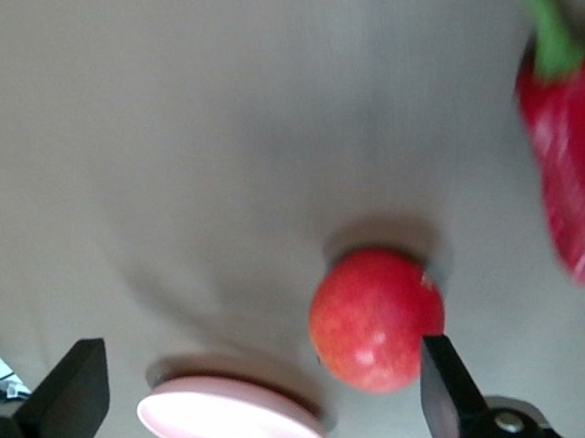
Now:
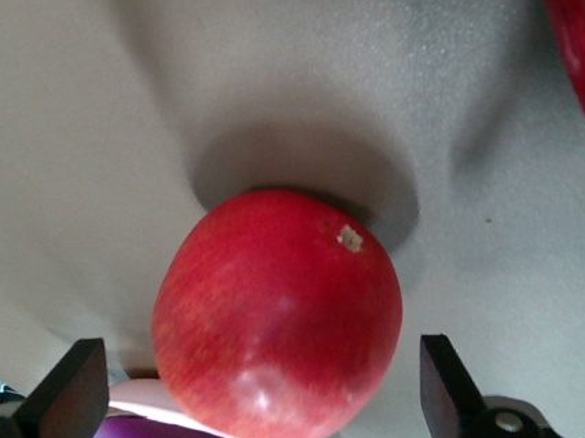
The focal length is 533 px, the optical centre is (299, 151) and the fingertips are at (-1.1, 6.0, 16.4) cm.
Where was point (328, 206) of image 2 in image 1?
[410, 257]
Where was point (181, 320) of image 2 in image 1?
[346, 319]
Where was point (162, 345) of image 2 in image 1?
[329, 331]
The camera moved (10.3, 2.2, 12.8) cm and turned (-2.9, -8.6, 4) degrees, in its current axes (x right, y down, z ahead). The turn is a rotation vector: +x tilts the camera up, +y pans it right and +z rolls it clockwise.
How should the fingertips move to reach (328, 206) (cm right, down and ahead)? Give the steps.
Match in image 1: (410, 257)
Lens distortion: small
Without the rotation = (410, 257) rotated by (2.9, 8.6, -4) degrees = (502, 222)
Disparity in x = 502 − 328 = 174 px
Pixels from centre = 502 − 299 = 203 px
Depth = (focal length × move right − pixels from centre × move ahead) / disparity = (533 × 10.3 − 203 × 12.8) / 174 = (5489.9 − 2598.4) / 174 = 2891.5 / 174 = 16.6 cm
Right of the camera = (x − centre x) × depth / focal length = (328 − 299) × 16.6 / 533 = 0.9 cm
Down from the camera = (y − centre y) × depth / focal length = (206 − 151) × 16.6 / 533 = 1.7 cm
From the fingertips = (right, down, depth) − fingertips = (0.9, 1.7, 16.6) − (-1.1, 6.0, 16.4) = (2.0, -4.3, 0.2) cm
Is that point where the fingertips would close? no
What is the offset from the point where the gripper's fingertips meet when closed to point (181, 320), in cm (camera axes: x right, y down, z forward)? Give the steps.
Match in image 1: (346, 319)
Lens distortion: small
Without the rotation = (346, 319) rotated by (2.9, 8.6, -4) degrees = (438, 287)
Disparity in x = 438 − 181 = 257 px
Pixels from centre = 438 − 299 = 139 px
Depth = (focal length × move right − pixels from centre × move ahead) / disparity = (533 × 10.3 − 139 × 12.8) / 257 = (5489.9 − 1779.2) / 257 = 3710.7 / 257 = 14.4 cm
Right of the camera = (x − centre x) × depth / focal length = (181 − 299) × 14.4 / 533 = -3.2 cm
Down from the camera = (y − centre y) × depth / focal length = (320 − 151) × 14.4 / 533 = 4.6 cm
From the fingertips = (right, down, depth) − fingertips = (-3.2, 4.6, 14.4) − (-1.1, 6.0, 16.4) = (-2.1, -1.4, -2.0) cm
Is that point where the fingertips would close? maybe
